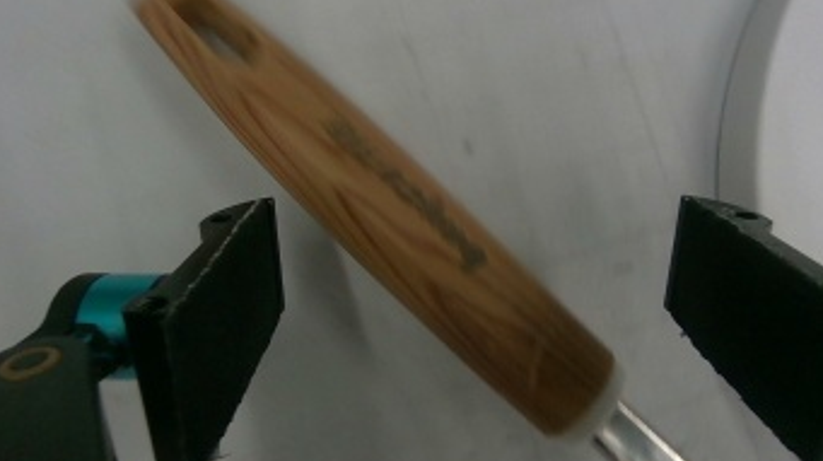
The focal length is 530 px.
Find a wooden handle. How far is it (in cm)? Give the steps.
Position in the image: (392, 216)
Endpoints: (340, 240), (413, 163)
Size in pixels = √((413 − 340)² + (240 − 163)²) = 106 px
Real size ≈ 1.9 cm
Depth = focal length × real size / size in pixels = 530 × 1.9 / 106 = 9.5 cm
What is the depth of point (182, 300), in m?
0.062
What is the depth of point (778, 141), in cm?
11.0
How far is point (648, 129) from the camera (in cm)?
11.8
